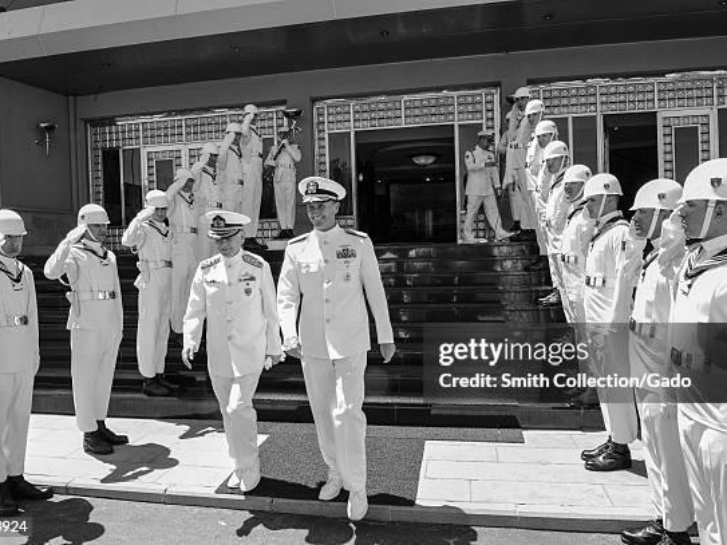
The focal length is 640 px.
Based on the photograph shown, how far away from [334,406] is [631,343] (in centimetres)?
210

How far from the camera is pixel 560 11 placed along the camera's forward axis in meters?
10.9

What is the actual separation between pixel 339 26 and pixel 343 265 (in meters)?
8.06

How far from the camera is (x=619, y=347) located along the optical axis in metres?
5.29

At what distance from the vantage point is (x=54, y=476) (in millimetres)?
5431

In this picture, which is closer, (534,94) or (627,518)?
(627,518)

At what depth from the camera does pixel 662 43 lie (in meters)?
12.6

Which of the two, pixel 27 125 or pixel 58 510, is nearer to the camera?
pixel 58 510

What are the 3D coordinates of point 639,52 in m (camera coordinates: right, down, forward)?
(5.38, -4.28, 12.65)

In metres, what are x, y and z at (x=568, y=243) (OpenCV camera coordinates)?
(1.95, -0.28, 6.17)

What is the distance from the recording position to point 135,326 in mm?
9141

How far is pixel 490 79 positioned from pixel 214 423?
9388mm

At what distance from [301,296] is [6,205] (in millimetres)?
10917

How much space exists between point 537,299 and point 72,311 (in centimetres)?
580

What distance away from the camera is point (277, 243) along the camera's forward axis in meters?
13.3

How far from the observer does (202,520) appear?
4643 millimetres

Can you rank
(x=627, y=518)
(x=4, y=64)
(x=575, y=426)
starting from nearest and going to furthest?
(x=627, y=518) → (x=575, y=426) → (x=4, y=64)

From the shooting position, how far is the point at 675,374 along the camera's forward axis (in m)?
3.26

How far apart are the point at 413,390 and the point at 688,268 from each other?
4.45m

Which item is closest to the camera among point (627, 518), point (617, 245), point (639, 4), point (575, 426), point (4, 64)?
point (627, 518)

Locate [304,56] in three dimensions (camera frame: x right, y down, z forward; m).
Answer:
(-1.20, -4.37, 13.00)

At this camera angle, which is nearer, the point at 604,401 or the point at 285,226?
the point at 604,401

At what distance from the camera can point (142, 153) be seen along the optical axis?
15456 mm
